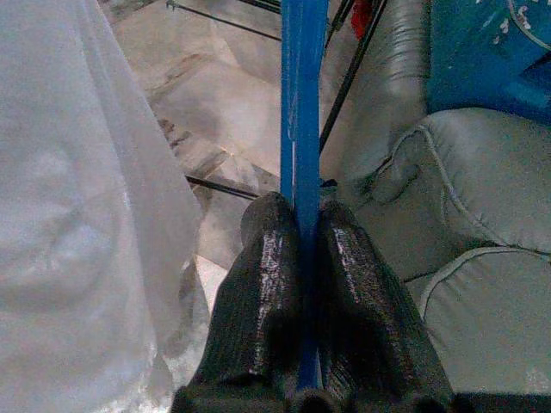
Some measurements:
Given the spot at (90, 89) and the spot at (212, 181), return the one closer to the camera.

The spot at (90, 89) is nearer the lens.

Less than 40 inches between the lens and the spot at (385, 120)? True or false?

True.

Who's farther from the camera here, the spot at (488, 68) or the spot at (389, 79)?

The more distant is the spot at (389, 79).

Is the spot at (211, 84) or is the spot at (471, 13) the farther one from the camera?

The spot at (211, 84).

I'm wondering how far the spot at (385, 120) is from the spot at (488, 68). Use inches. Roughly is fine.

Roughly 6 inches.

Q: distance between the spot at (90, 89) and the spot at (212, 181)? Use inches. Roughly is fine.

Straight line: 27 inches.

